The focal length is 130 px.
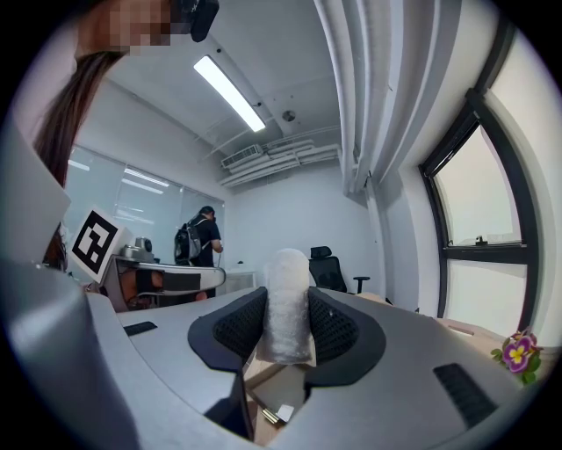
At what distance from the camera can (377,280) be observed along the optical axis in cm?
183.7

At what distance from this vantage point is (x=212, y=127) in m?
1.971

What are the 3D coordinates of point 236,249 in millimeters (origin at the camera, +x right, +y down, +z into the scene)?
(-1185, 617, 2989)

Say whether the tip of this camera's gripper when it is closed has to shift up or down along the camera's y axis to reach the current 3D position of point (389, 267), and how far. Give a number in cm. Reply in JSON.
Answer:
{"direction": "down", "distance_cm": 58.1}

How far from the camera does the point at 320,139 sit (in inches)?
93.73

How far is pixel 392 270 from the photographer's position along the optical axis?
152.4 cm

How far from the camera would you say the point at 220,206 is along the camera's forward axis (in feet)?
9.742

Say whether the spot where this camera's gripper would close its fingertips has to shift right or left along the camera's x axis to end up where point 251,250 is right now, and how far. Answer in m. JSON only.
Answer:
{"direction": "left", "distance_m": 0.768}

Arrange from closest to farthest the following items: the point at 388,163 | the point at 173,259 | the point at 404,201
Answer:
the point at 404,201, the point at 388,163, the point at 173,259

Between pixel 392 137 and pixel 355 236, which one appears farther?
pixel 355 236

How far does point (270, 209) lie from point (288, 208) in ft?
1.393

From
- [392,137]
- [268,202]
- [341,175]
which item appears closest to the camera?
[392,137]

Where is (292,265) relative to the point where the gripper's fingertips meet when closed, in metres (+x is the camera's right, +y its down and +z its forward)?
(0.012, -0.018, 0.000)

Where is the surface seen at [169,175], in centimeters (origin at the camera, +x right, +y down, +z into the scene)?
(-208.8, -85.4, 183.7)

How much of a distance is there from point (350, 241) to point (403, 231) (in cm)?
97.6

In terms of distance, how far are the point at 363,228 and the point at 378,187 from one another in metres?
0.706

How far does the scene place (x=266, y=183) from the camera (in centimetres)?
297.4

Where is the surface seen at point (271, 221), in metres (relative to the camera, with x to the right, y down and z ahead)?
(-0.313, -0.043, 2.747)

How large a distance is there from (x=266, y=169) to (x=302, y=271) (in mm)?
2724

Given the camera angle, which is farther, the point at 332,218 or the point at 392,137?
the point at 332,218

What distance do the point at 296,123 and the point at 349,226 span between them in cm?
210.6

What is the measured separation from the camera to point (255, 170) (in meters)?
2.526

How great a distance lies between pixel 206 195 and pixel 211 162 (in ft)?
2.778

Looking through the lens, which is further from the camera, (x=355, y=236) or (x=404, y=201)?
(x=355, y=236)

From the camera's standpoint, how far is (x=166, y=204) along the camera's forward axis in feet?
5.927

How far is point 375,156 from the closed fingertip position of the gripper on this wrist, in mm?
1801

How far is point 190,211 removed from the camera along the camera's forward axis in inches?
87.70
